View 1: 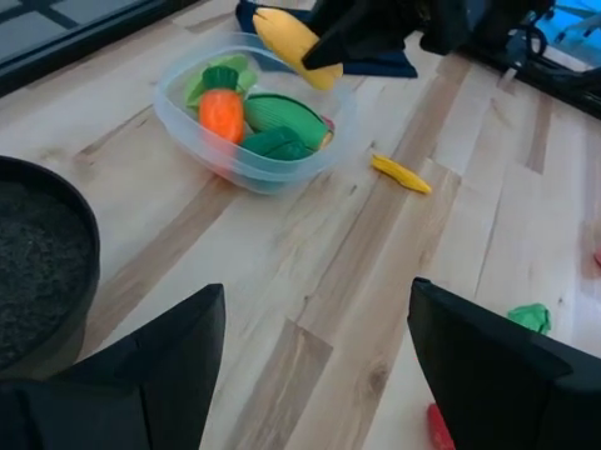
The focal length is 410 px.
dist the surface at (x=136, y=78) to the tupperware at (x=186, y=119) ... 5.1 in
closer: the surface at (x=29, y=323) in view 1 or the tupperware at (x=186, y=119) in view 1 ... the surface at (x=29, y=323) in view 1
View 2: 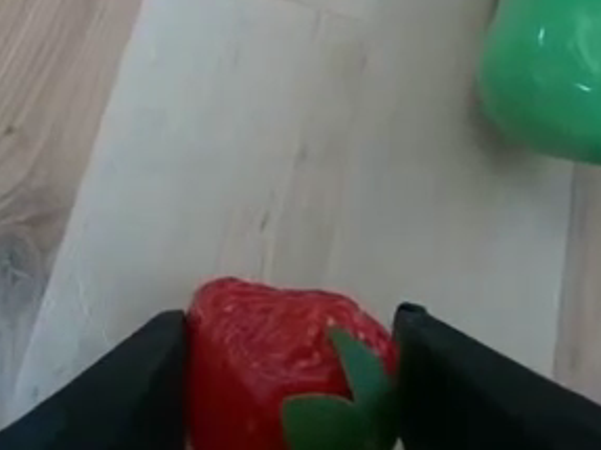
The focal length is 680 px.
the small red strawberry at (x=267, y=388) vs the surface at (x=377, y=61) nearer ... the small red strawberry at (x=267, y=388)
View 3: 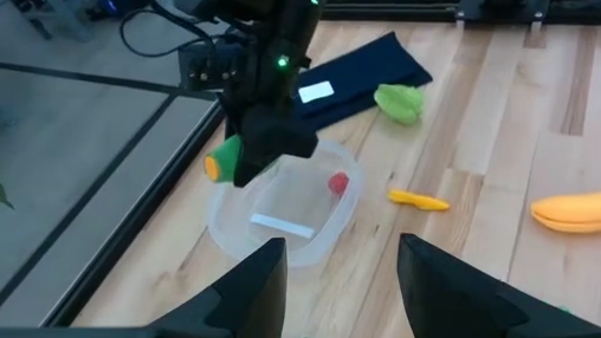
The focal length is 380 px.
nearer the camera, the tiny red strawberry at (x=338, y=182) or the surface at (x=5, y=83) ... the tiny red strawberry at (x=338, y=182)
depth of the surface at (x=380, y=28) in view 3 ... 26.8 in
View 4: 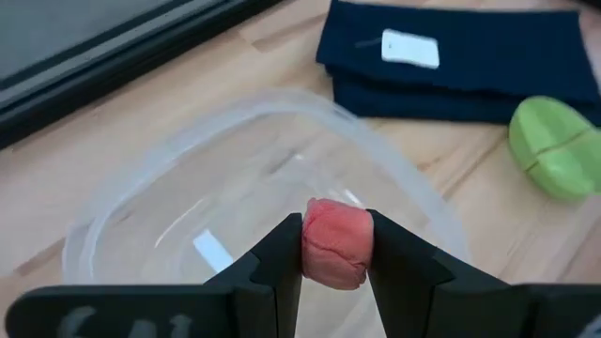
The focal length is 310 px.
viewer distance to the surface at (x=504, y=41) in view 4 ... 10.7 in
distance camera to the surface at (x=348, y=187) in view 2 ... 4.9 in
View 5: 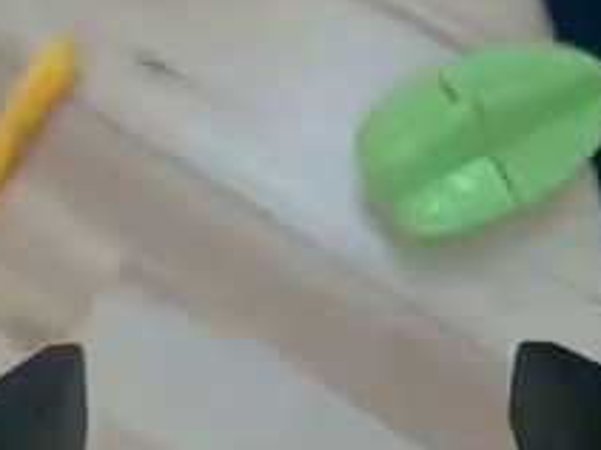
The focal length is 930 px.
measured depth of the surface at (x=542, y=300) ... 11.3 in
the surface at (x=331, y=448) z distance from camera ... 11.1 in
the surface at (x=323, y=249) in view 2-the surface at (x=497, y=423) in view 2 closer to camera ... the surface at (x=497, y=423) in view 2
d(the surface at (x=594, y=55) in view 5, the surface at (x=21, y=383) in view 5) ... 9.8 in
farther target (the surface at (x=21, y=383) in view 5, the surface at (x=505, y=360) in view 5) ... the surface at (x=505, y=360) in view 5
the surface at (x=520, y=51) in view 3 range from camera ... 21.6 in
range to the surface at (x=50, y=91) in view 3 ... 113.1 in
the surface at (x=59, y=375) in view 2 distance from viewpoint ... 4.1 in
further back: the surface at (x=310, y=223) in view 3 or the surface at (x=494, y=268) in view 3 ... the surface at (x=310, y=223) in view 3
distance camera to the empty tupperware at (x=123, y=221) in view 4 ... 7.8 in
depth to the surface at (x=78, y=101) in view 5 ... 12.3 in
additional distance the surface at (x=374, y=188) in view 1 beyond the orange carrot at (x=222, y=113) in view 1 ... 2.6 in
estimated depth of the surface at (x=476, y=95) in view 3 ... 20.4 in
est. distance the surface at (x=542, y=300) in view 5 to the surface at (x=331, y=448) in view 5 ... 3.0 in
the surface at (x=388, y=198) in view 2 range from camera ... 4.9 in
